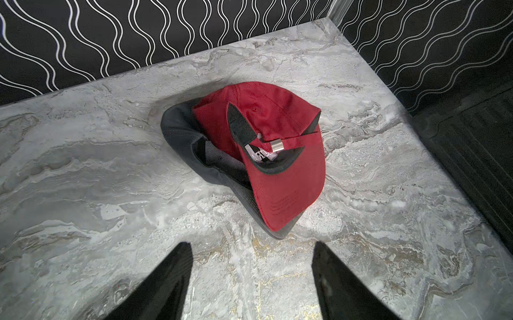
How far do I need to slide sideways to line up with the silver metal buckle at (276, 146) in cm? Don't use digits.
=> right: four centimetres
If we only count the gripper's forward direction, how far is the silver metal buckle at (276, 146) from the fingertips in cm? Don't use digits.
=> twenty-two centimetres
